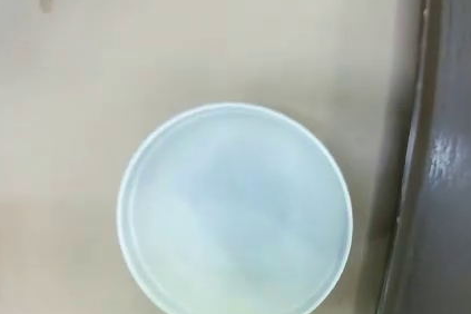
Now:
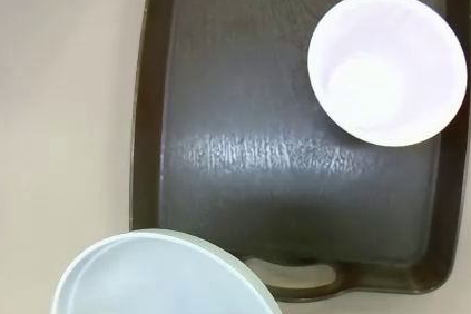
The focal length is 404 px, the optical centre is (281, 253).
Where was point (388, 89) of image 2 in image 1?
out of view
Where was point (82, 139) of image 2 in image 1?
[269, 184]
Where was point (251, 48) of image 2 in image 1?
out of view
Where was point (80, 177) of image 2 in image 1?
[260, 247]
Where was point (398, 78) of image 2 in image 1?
out of view
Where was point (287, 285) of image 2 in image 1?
out of view
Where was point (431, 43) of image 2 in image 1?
out of view
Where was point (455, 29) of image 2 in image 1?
out of view
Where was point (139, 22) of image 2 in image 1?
out of view
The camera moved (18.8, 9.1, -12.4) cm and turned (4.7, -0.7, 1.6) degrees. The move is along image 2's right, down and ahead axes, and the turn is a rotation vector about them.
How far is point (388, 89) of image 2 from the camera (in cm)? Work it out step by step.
Match in image 1: out of view, so can't triangulate
Estimated depth ≈ 24.3 cm
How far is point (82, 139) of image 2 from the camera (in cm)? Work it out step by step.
Match in image 1: (269, 184)
Lens distortion: too large to triangulate
Estimated depth ≈ 34.9 cm
